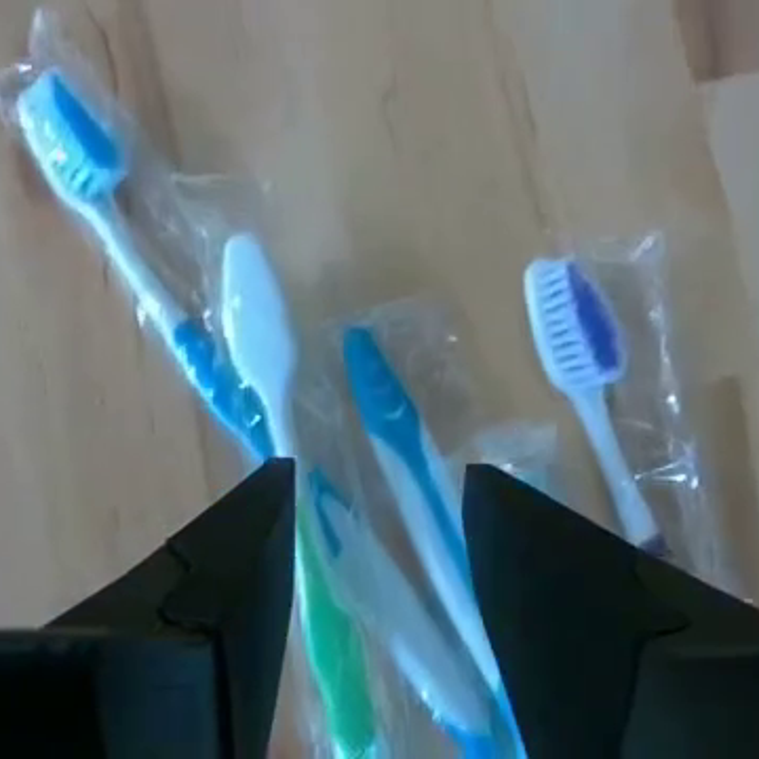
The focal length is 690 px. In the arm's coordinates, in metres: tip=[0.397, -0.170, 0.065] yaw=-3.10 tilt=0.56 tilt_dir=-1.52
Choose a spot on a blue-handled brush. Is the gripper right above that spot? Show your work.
Blue-handled brush: pixel (403, 490)
Going straight down, the gripper lands at: (366, 512)
Offset right in the picture ~ 0.007 m
Offset up in the picture ~ 0.005 m
Picture right, in the arm's axes = (cos(yaw), sin(yaw)) = (cos(-3.10), sin(-3.10)) = (-0.999, -0.042)
Picture up, in the arm's axes = (-sin(yaw), cos(yaw)) = (0.042, -0.999)
Move = offset right * picture right + offset up * picture up = 0.007 * (-0.999, -0.042) + 0.005 * (0.042, -0.999) = (-0.007, -0.005) m
New position = tip + move = (0.397, -0.170) + (-0.007, -0.005) = (0.390, -0.175) m
Distance to move = sqrt((-0.007)**2 + (-0.005)**2) = 0.009 m
Lined up (within 0.02 m)? 0.009 < 0.02, so yes
